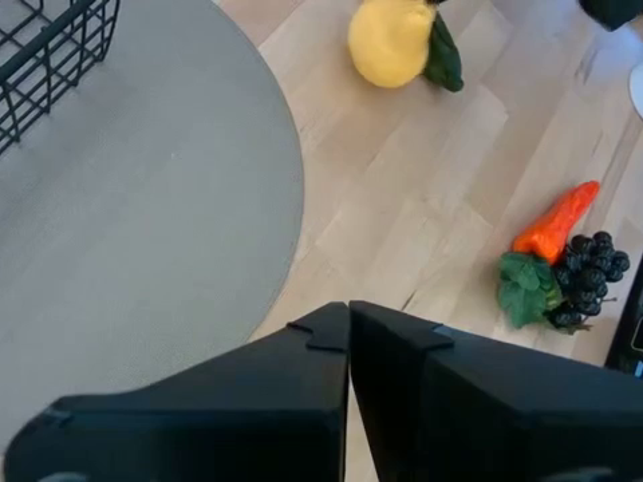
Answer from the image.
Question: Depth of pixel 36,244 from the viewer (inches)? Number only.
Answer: 11.2

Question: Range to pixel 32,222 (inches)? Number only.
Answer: 11.2

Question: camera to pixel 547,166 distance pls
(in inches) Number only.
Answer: 19.3

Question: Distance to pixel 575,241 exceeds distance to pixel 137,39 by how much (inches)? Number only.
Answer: 4.5

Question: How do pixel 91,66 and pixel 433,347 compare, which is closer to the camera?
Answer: pixel 433,347

